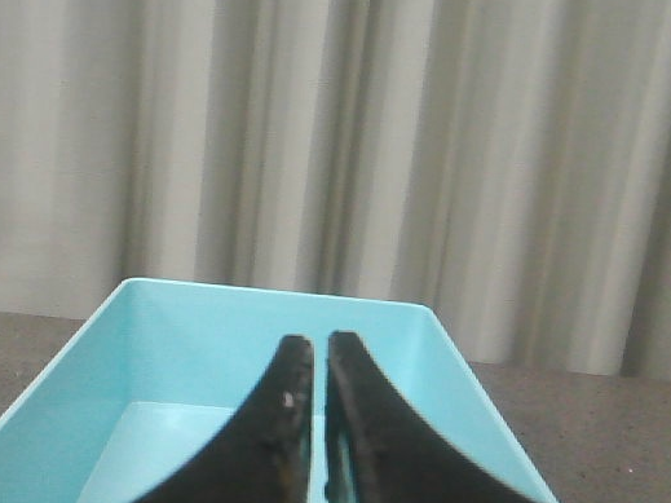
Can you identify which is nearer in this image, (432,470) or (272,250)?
(432,470)

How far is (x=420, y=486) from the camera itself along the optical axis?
0.065 m

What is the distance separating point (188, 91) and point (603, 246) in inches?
18.42

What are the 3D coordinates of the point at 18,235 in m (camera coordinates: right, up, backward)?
(-0.320, 0.016, -0.639)

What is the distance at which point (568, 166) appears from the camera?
693 mm

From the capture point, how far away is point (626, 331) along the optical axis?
71.7 cm

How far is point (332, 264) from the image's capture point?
70.6cm

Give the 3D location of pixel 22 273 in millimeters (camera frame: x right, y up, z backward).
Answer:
(-320, -22, -649)

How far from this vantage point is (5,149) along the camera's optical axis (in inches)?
24.40

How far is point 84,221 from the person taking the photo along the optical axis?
638mm

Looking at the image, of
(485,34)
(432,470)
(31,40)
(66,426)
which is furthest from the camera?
(485,34)

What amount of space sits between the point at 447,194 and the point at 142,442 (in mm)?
410

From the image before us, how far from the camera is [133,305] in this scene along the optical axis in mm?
485

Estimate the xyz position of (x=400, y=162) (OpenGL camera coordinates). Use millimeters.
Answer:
(66, 92, -654)

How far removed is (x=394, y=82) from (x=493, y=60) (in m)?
0.109

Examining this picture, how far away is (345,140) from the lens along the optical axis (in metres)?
0.676

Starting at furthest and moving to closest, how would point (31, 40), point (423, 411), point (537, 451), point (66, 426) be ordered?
point (31, 40) → point (537, 451) → point (423, 411) → point (66, 426)

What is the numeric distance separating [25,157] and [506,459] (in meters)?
0.529

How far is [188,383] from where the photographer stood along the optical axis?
1.662 feet

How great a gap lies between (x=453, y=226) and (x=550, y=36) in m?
0.215

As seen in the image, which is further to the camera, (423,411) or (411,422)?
(423,411)

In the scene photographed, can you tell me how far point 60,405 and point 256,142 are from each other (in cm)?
39.3

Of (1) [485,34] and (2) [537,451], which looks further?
(1) [485,34]
